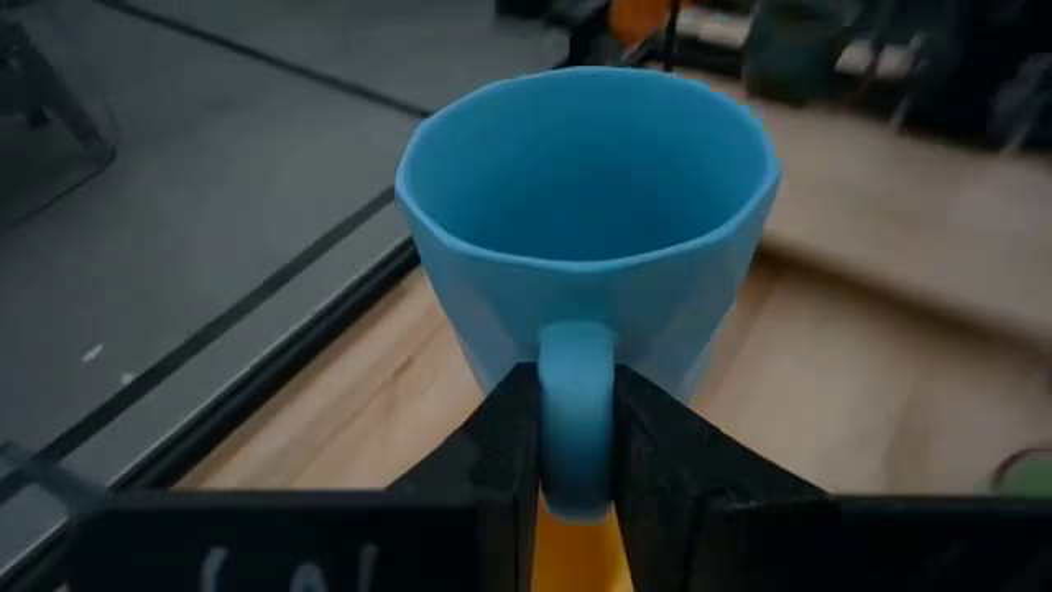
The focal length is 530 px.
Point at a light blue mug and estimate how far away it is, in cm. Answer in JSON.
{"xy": [585, 186], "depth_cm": 16.4}
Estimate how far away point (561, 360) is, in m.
0.101
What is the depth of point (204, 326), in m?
1.603
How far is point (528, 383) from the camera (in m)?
0.095
